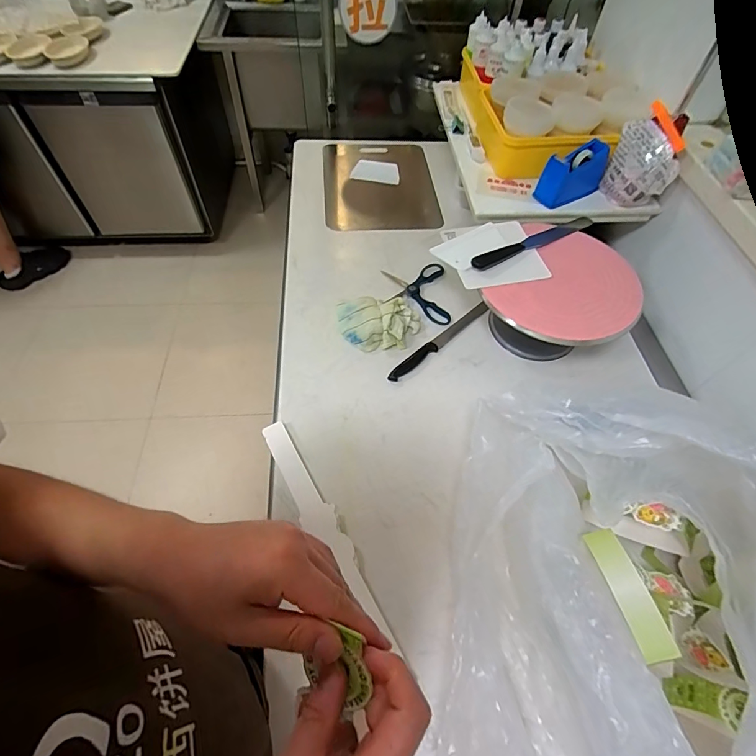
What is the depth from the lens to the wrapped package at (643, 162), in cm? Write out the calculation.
Edge pixels: (639, 119), (639, 206)
True size across the line of sight ≈ 16.8 cm
Size in pixels = 206 - 119 = 87 px
Focal length ≈ 420 px
Depth = focal length · true size / size in pixels = 420 · 16.8 / 87 = 81.1 cm
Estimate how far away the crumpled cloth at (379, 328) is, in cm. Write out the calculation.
Edge pixels: (338, 324), (421, 324)
True size across the line of sight ≈ 16.6 cm
Size in pixels = 421 - 338 = 83 px
Depth = focal length · true size / size in pixels = 420 · 16.6 / 83 = 84.0 cm
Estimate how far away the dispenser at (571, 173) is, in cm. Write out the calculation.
Edge pixels: (533, 191), (608, 160)
True size across the line of sight ≈ 16.2 cm
Size in pixels = √((608 - 533)² + (191 - 160)²) = 81 px
Depth = focal length · true size / size in pixels = 420 · 16.2 / 81 = 84.0 cm
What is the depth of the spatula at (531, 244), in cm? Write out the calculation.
Edge pixels: (471, 267), (587, 220)
True size across the line of sight ≈ 24.0 cm
Size in pixels = √((587 - 471)² + (267 - 220)²) = 125 px
Depth = focal length · true size / size in pixels = 420 · 24.0 / 125 = 80.6 cm
